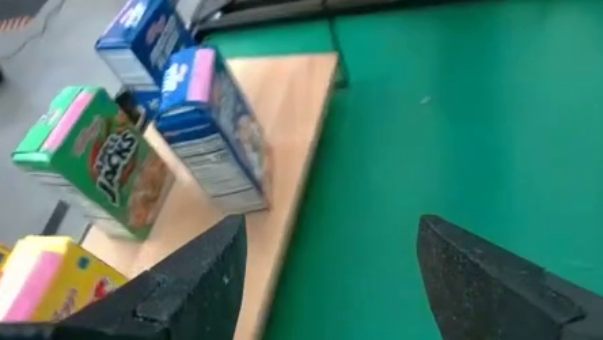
Input: Because of the green box at 86,153, which side of the frame is the risky lane, right or left?
Output: left
Input: Which side of the image centre has room free of the green box at 86,153, right or left?
Output: right
Input: In a per-half count of items, which half's total, right or left, does the blue cereal box at 209,127 not add to?
Output: right
